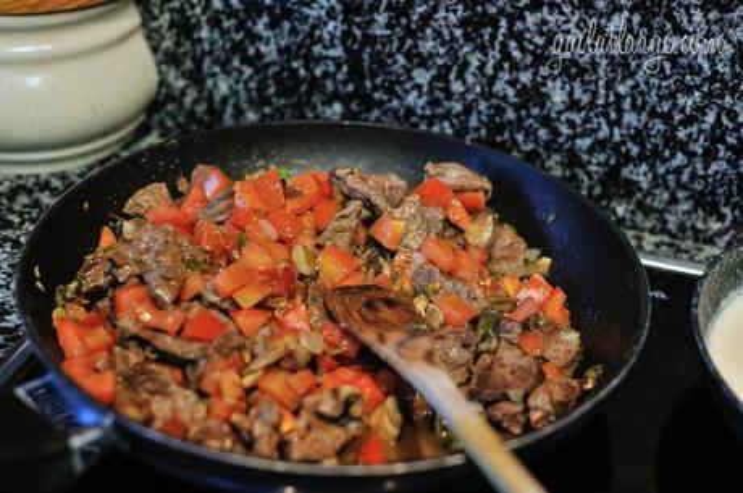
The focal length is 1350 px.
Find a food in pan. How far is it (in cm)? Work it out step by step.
Pixel: (272, 333)
Opposite edges: (58, 309), (567, 319)
Size in pixels = √((567 - 58)² + (319 - 309)²) = 509 px
True size ≈ 22.8 cm
Distance = focal length × true size / size in pixels = 1350 × 22.8 / 509 = 60.5 cm
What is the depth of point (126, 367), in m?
0.561
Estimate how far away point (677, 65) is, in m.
0.672
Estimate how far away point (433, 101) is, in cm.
72.7
